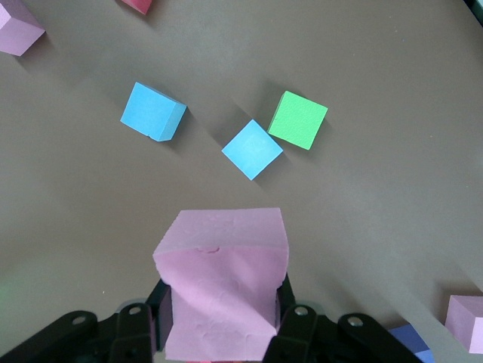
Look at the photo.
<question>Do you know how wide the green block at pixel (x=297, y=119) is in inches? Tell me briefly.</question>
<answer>2.4 inches or so.</answer>
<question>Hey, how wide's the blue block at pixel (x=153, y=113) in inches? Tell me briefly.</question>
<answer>Somewhere near 3.0 inches.</answer>
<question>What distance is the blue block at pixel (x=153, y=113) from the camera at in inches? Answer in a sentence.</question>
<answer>It's about 15.7 inches away.</answer>
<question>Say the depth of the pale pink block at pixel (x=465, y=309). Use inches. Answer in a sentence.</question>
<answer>It's roughly 18.0 inches from the lens.</answer>
